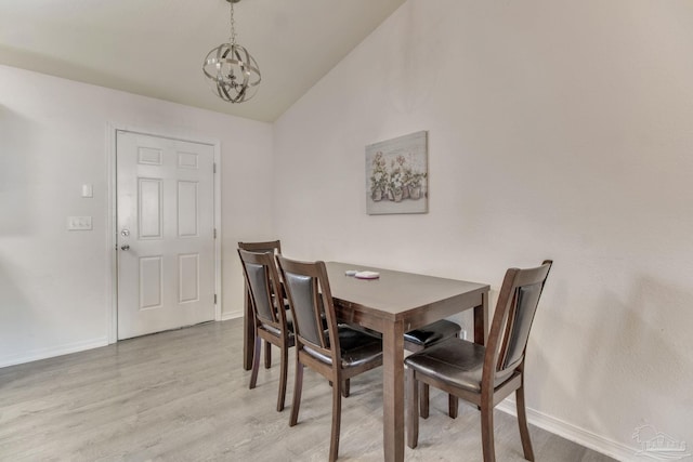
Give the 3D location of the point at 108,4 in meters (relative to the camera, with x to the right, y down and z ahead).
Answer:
(-1.54, -1.46, 2.06)

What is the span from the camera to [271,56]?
2.74 meters

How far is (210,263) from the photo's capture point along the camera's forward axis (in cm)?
350

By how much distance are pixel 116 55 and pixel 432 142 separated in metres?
2.51

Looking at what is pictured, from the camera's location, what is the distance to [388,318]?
1344 millimetres

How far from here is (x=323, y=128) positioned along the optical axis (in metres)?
3.16

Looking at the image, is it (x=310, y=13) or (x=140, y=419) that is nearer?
(x=140, y=419)

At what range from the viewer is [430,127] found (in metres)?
2.25

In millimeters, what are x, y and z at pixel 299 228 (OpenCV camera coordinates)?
(-521, -24, 3525)

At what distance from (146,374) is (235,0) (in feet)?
8.85

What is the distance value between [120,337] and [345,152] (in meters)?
2.70

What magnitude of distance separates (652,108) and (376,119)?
5.56ft

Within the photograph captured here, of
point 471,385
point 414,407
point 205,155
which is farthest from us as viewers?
point 205,155

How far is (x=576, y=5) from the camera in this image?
1.61 m

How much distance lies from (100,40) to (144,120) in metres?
0.80

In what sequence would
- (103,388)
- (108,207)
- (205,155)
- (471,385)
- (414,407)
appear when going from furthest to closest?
(205,155) > (108,207) > (103,388) > (414,407) > (471,385)

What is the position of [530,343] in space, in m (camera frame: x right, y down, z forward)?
(1.04, 0.64, 1.80)

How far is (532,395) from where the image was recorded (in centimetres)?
180

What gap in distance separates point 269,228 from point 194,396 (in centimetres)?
218

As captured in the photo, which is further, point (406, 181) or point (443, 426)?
point (406, 181)

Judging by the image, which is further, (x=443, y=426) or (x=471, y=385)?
(x=443, y=426)

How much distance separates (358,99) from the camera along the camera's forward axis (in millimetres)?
2783

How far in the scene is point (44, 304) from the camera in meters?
2.60
